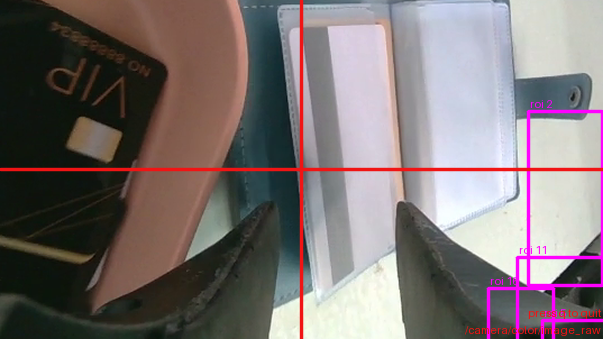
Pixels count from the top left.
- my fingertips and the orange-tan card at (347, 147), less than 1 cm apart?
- no
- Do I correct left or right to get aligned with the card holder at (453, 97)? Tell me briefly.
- Right, that's it.
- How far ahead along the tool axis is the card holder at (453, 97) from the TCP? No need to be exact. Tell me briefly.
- Roughly 7 cm ahead of the tips.
